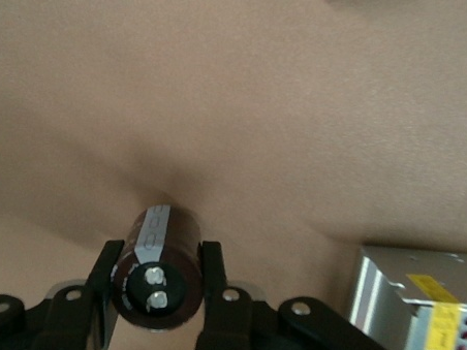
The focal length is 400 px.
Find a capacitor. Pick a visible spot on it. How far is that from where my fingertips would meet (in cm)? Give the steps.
Where the fingertips would meet: pixel (162, 279), depth ≈ 16.4 cm
Capacitor: pixel (157, 276), depth ≈ 12.7 cm
Ahead = object depth - fingertip depth = 12.7 - 16.4 = -3.7 cm
Right of the fingertips ≈ 0.1 cm
Down from the fingertips ≈ -1.5 cm
Total distance = √(ahead² + right² + down²) = √((-3.7)² + 0.1² + (-1.5)²) = 4.0 cm
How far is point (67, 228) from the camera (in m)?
0.17
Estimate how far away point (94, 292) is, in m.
0.12
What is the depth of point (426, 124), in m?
0.16
